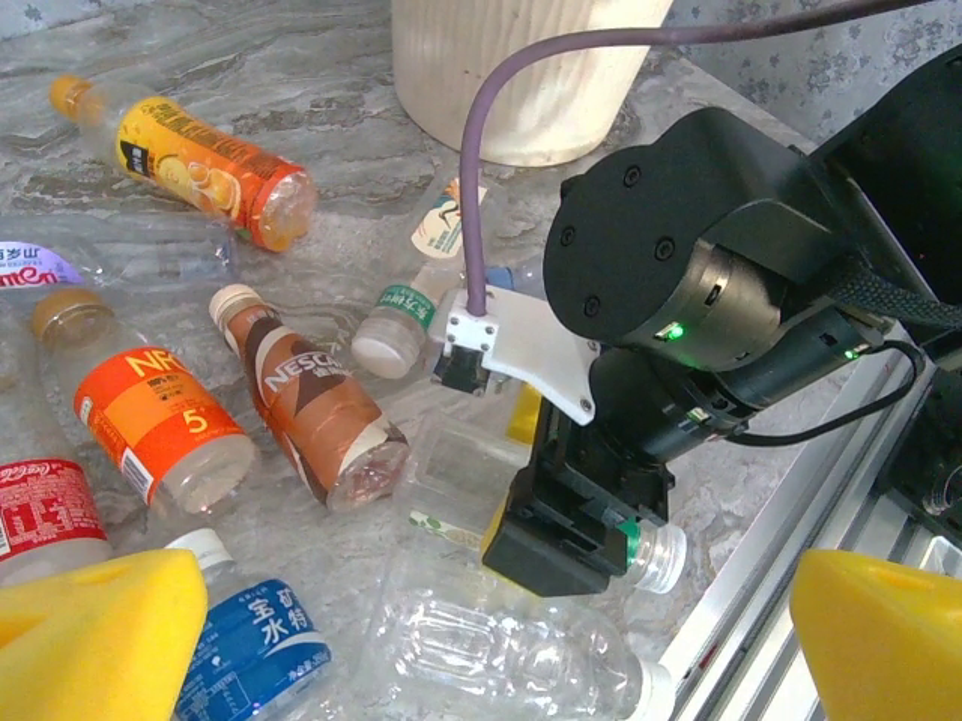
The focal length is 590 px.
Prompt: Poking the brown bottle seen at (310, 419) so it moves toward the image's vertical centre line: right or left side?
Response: left

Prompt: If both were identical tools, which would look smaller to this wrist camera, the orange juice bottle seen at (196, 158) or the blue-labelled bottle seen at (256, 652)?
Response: the orange juice bottle

